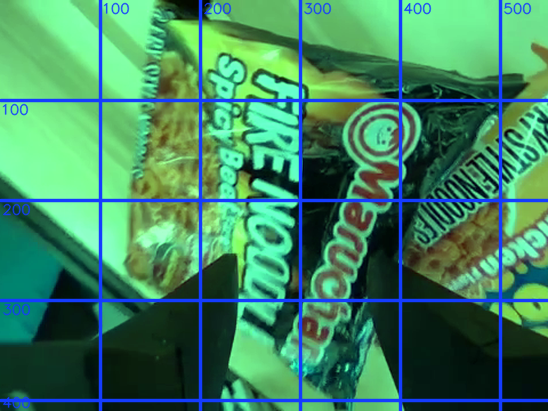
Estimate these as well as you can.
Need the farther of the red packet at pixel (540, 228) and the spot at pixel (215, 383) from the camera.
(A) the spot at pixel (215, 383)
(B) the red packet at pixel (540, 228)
B
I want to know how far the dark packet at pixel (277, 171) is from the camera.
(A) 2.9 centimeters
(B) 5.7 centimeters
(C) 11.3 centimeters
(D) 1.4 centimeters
C
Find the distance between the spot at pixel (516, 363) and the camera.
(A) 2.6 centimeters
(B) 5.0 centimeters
B
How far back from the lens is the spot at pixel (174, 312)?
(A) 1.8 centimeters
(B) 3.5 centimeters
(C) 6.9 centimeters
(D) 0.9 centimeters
C
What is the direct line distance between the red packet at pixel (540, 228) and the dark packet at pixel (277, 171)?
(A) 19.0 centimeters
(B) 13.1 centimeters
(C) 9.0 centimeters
C
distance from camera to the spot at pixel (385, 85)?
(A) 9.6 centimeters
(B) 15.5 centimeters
A
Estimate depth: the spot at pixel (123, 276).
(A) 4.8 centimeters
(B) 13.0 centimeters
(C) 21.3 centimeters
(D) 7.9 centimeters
C
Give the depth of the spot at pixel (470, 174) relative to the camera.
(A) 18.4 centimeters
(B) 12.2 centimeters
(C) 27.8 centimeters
B
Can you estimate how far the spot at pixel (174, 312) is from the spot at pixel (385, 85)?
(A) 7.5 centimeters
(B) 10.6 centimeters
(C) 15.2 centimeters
A
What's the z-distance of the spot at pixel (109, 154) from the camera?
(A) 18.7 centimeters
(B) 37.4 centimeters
A
